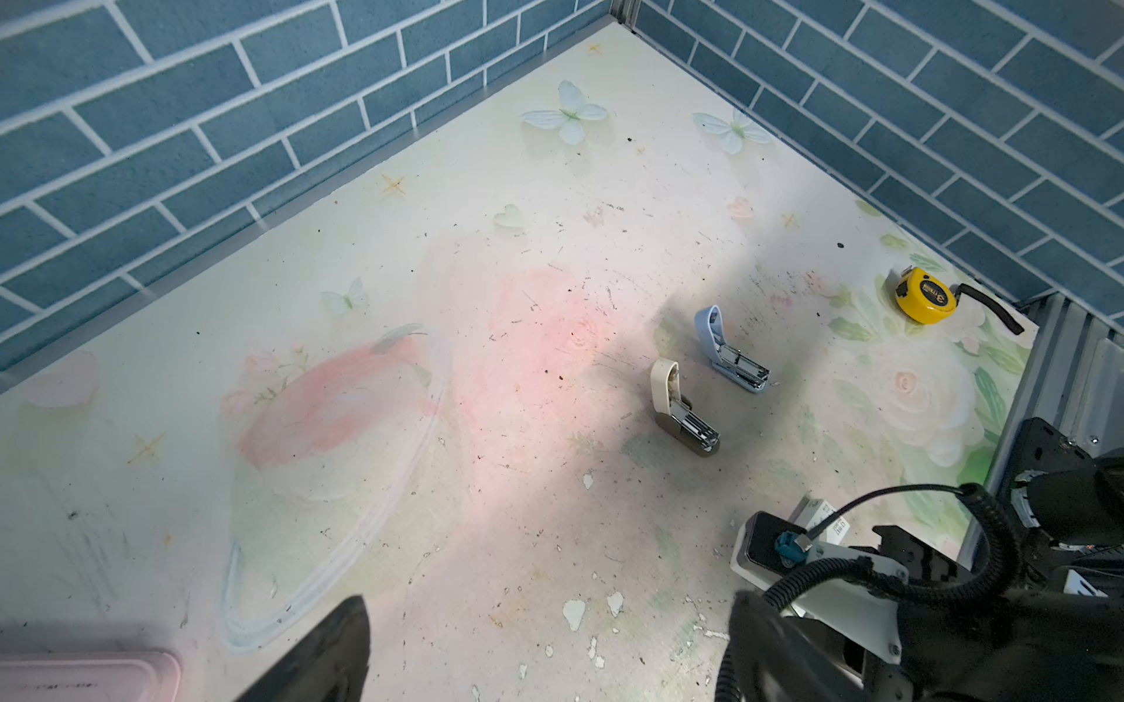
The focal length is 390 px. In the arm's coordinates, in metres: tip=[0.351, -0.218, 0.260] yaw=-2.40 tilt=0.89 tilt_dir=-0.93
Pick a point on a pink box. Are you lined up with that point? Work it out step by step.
Pink box: at (85, 674)
Spot straight below the gripper: (505, 582)
Gap right in the image ~ -0.266 m
Gap up in the image ~ -0.046 m
Image right, in the arm's axes = (cos(yaw), sin(yaw)) = (cos(-2.40), sin(-2.40)) = (-0.737, -0.675)
Image up, in the arm's axes = (-sin(yaw), cos(yaw)) = (0.675, -0.737)
Move = gap right * image right + gap up * image up = -0.266 * (-0.737, -0.675) + (-0.046) * (0.675, -0.737) = (0.165, 0.213) m
Target = tip + move = (0.351, -0.218) + (0.165, 0.213) = (0.516, -0.005) m
Length of the move = sqrt(0.165**2 + 0.213**2) = 0.269 m
Lined up (within 0.02 m)? 0.269 >= 0.02, so no
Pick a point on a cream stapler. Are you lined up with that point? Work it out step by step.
Cream stapler: at (675, 407)
Spot straight below the gripper: (505, 582)
Gap right in the image ~ 0.153 m
Gap up in the image ~ 0.137 m
Image right, in the arm's axes = (cos(yaw), sin(yaw)) = (cos(-2.40), sin(-2.40)) = (-0.737, -0.675)
Image up, in the arm's axes = (-sin(yaw), cos(yaw)) = (0.675, -0.737)
Move = gap right * image right + gap up * image up = 0.153 * (-0.737, -0.675) + 0.137 * (0.675, -0.737) = (-0.020, -0.204) m
Target = tip + move = (0.351, -0.218) + (-0.020, -0.204) = (0.331, -0.422) m
Length of the move = sqrt((-0.020)**2 + (-0.204)**2) = 0.205 m
Lined up (within 0.02 m)? 0.205 >= 0.02, so no
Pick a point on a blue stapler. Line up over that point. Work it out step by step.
Blue stapler: at (729, 353)
Spot straight below the gripper: (505, 582)
Gap right in the image ~ 0.221 m
Gap up in the image ~ 0.195 m
Image right, in the arm's axes = (cos(yaw), sin(yaw)) = (cos(-2.40), sin(-2.40)) = (-0.737, -0.675)
Image up, in the arm's axes = (-sin(yaw), cos(yaw)) = (0.675, -0.737)
Move = gap right * image right + gap up * image up = 0.221 * (-0.737, -0.675) + 0.195 * (0.675, -0.737) = (-0.031, -0.293) m
Target = tip + move = (0.351, -0.218) + (-0.031, -0.293) = (0.320, -0.511) m
Length of the move = sqrt((-0.031)**2 + (-0.293)**2) = 0.295 m
Already lined up (within 0.02 m)? 0.295 >= 0.02, so no
